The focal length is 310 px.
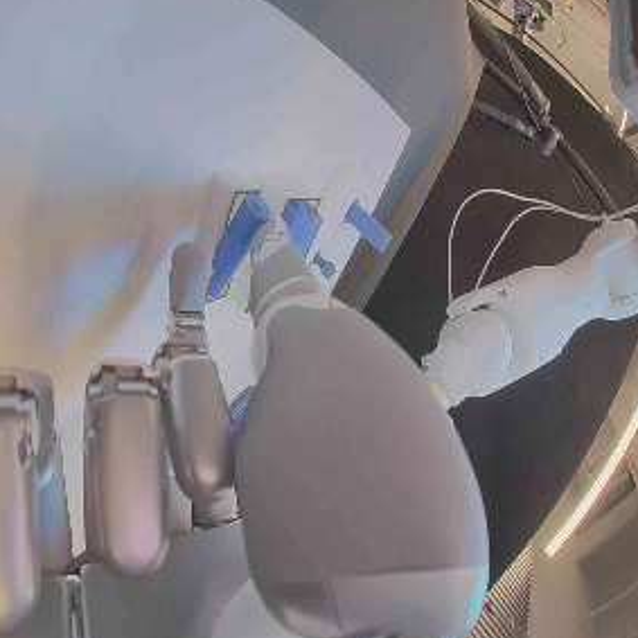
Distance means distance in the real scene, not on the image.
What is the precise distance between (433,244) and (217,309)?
70.9cm

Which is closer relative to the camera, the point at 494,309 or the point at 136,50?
the point at 136,50

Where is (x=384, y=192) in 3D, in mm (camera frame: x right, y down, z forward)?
(86, -127, 379)

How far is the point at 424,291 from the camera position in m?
0.81

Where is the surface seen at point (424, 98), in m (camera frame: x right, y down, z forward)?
(0.132, -0.201, 0.319)

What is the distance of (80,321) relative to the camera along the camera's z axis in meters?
0.10

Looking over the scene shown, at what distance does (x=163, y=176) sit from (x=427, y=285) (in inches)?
30.76

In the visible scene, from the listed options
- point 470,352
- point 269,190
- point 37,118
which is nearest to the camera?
point 37,118

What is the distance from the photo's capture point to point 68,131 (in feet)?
0.20

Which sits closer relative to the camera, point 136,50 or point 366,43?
point 136,50

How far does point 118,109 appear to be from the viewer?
0.07 meters

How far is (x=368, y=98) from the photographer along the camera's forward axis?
0.21 meters

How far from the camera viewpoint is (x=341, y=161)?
0.739ft

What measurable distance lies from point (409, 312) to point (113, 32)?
0.84 meters

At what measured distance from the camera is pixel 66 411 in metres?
0.11

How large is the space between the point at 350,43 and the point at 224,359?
0.671ft

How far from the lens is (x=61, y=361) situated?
98 millimetres

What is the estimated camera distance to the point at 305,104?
0.503 feet

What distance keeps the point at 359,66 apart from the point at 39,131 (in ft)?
0.60

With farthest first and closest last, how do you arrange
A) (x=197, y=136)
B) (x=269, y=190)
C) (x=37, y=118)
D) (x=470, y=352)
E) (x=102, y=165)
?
(x=470, y=352), (x=269, y=190), (x=197, y=136), (x=102, y=165), (x=37, y=118)

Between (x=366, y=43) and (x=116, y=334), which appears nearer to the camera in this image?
(x=116, y=334)

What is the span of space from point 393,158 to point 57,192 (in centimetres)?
33.1

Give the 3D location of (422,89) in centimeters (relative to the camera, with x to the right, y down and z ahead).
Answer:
(12.2, -19.6, 29.7)
